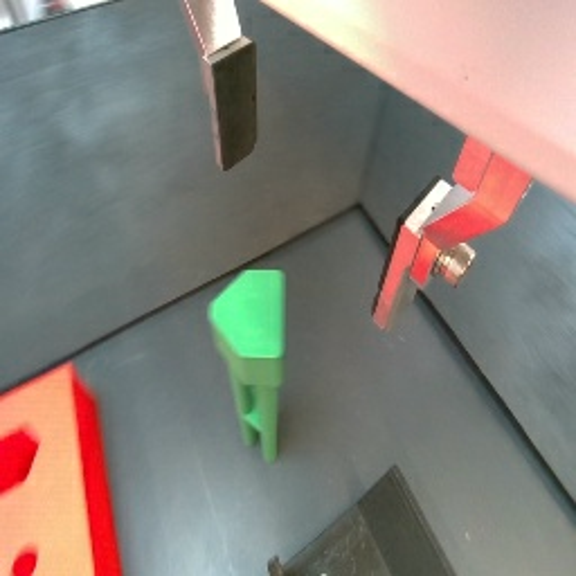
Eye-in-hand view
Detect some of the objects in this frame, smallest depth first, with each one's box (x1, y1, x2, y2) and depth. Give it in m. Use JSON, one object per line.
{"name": "black metal part", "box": [205, 38, 256, 171], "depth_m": 0.128}
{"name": "green plastic block", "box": [209, 270, 286, 461], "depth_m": 0.178}
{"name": "red plastic board", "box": [0, 364, 122, 576], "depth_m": 0.234}
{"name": "black metal part", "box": [268, 466, 454, 576], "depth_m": 0.254}

